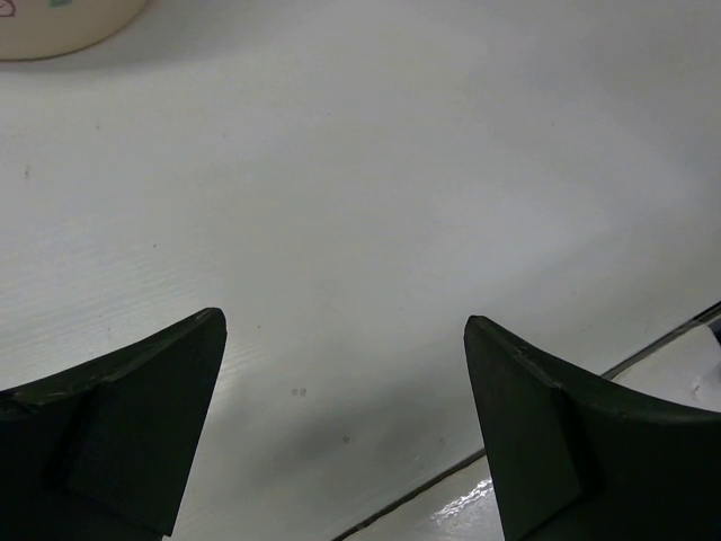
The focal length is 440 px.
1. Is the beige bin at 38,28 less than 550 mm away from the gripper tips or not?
Yes
